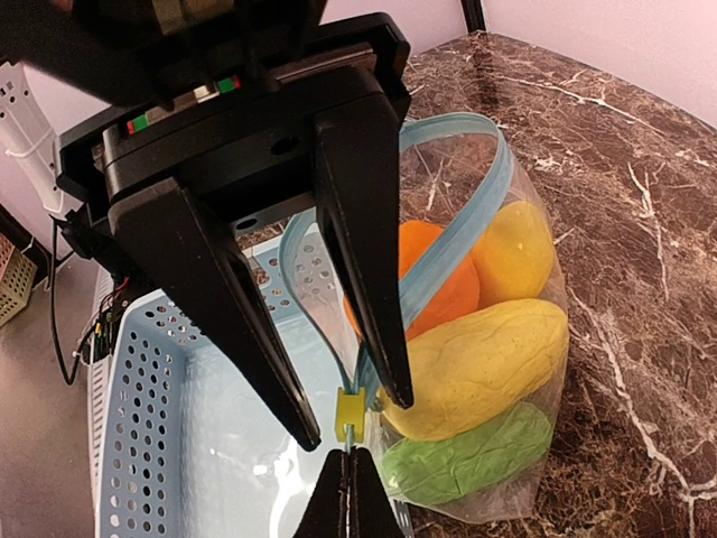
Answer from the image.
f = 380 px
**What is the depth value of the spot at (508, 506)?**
19.5 cm

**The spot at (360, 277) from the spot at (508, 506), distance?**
20.5 cm

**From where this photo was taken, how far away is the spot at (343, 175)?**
8.3 cm

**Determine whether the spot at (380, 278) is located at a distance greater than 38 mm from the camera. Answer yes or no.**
Yes

